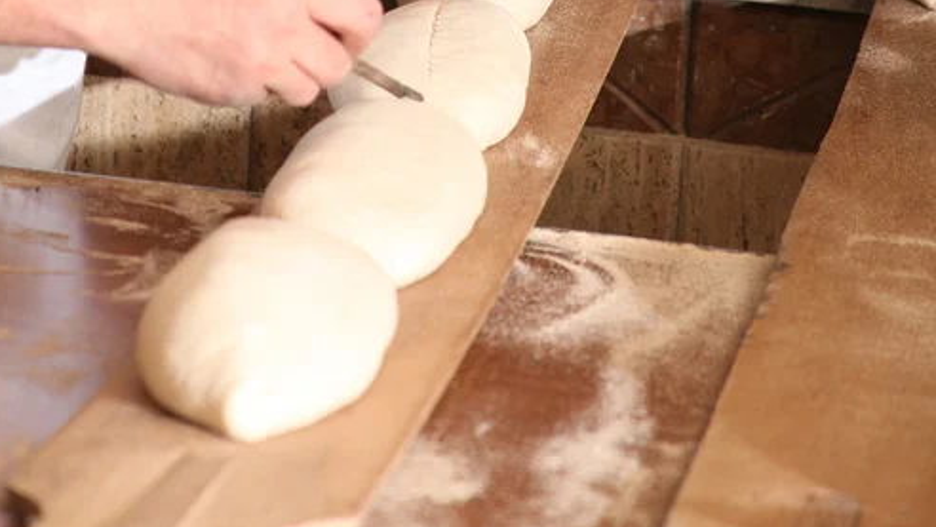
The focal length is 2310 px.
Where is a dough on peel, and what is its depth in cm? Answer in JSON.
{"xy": [265, 330], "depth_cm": 129.2}
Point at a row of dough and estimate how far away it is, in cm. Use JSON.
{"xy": [394, 155], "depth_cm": 145.8}
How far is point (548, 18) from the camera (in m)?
1.768
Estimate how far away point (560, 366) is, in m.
1.362
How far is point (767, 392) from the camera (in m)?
1.326
